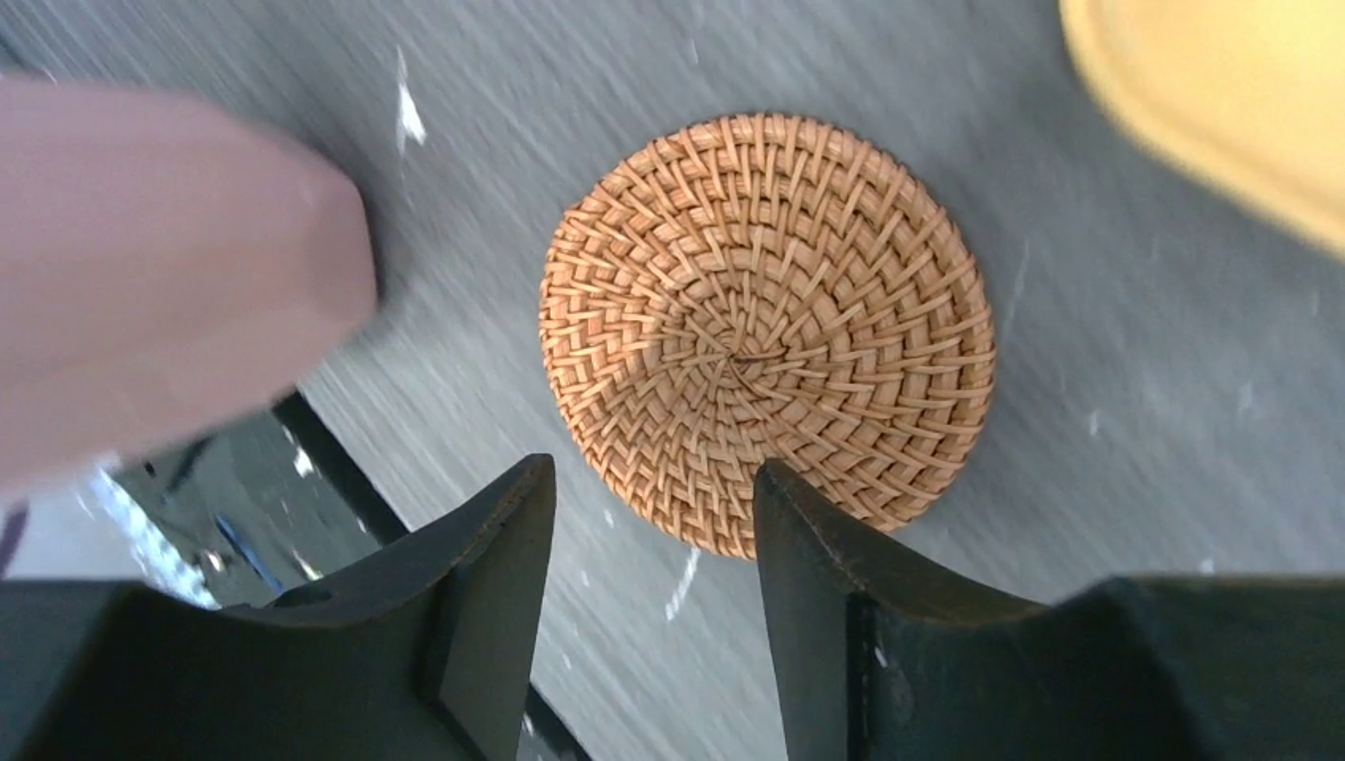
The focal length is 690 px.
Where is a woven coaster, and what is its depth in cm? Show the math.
Location: (768, 328)
Opposite edges: (549, 375), (983, 288)
Size in pixels = sqrt((983 - 549)^2 + (375 - 288)^2) = 443 px
True size: about 9.5 cm
Distance = focal length * true size / size in pixels = 690 * 9.5 / 443 = 14.8 cm
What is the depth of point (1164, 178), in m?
0.111
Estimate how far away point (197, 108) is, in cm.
15.0
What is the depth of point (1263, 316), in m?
0.111
